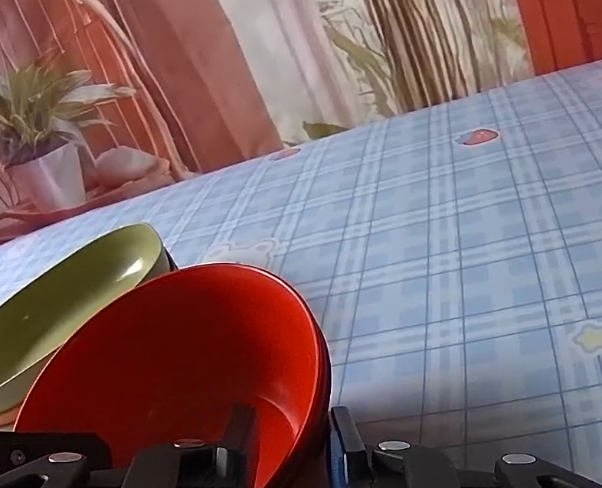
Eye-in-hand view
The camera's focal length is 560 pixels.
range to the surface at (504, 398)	19 centimetres
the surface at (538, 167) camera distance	32 centimetres
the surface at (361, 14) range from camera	54 centimetres
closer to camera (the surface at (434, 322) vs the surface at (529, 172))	the surface at (434, 322)
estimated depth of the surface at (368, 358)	24 centimetres
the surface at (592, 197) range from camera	27 centimetres
